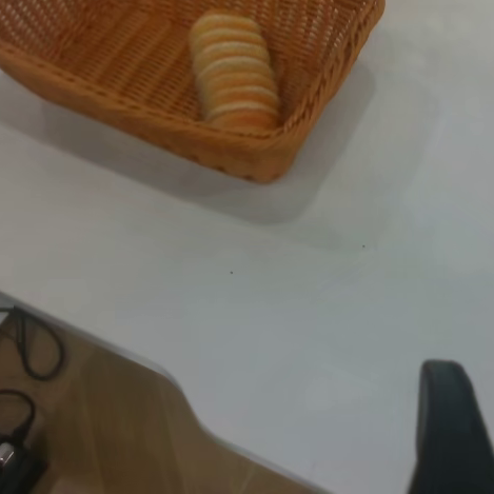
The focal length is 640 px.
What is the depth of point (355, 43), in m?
0.482
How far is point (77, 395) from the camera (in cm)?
130.3
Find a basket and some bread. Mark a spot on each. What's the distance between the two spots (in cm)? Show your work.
Basket: at (139, 106), depth ≈ 44.5 cm
Bread: at (233, 73), depth ≈ 50.3 cm
Difference across the image ≈ 7.0 cm
Depth difference = 50.3 − 44.5 = 5.8 cm
Straight-line distance = √(difference across the image² + depth difference²) = √(7.0² + 5.8²) = 9.1 cm
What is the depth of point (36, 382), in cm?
131.4
